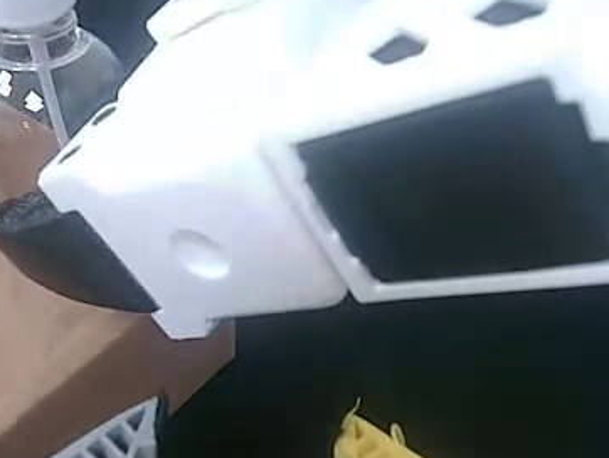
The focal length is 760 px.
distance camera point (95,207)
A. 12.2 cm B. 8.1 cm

A. 12.2 cm

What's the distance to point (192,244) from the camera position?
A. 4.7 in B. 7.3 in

A. 4.7 in

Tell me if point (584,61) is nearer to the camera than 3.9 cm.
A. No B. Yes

A. No

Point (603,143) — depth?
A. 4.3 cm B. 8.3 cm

B. 8.3 cm

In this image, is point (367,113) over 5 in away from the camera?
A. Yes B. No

B. No

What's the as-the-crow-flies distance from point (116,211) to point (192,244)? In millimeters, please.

13 mm.

